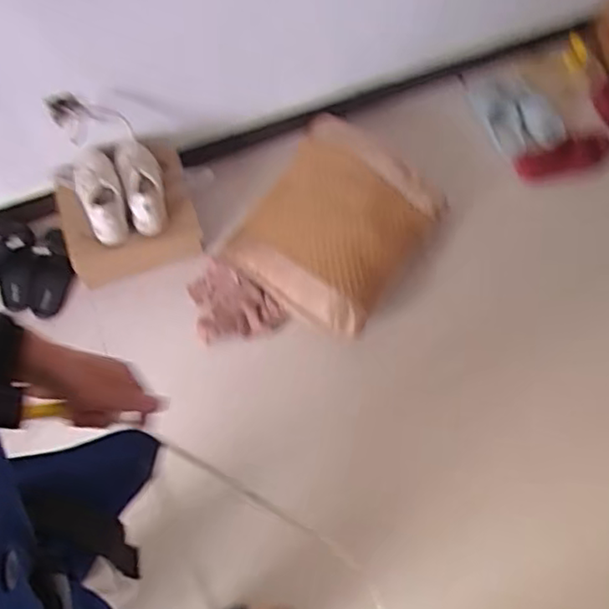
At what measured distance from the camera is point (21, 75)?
143.9 cm

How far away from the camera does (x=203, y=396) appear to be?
158.2cm

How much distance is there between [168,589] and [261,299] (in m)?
0.70

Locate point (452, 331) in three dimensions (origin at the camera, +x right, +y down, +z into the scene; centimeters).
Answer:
(34.6, 6.4, 148.6)

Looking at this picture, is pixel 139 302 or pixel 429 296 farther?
pixel 139 302

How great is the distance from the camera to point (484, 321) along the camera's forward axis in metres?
1.47

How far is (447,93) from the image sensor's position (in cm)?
201.2

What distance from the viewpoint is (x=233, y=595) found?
132.1 centimetres

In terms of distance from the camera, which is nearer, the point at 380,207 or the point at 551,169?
the point at 380,207

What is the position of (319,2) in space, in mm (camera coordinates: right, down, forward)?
(31, -630, 1323)

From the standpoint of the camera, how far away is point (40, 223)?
5.698 ft

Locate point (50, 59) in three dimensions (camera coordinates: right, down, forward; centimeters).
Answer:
(-56.7, -54.6, 141.4)

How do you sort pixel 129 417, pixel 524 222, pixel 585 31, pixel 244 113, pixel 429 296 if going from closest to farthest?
pixel 129 417, pixel 429 296, pixel 244 113, pixel 524 222, pixel 585 31

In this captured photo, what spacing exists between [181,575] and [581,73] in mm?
1784

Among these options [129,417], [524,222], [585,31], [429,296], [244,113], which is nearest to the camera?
[129,417]

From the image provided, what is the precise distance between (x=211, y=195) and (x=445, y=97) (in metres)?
0.83

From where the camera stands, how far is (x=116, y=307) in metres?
1.68

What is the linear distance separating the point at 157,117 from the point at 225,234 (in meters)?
0.34

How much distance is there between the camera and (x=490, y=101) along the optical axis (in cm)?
199.8

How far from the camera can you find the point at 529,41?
208.7cm

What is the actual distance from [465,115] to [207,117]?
2.659ft

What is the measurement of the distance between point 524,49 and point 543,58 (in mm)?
100

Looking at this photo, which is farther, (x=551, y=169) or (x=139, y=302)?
(x=551, y=169)
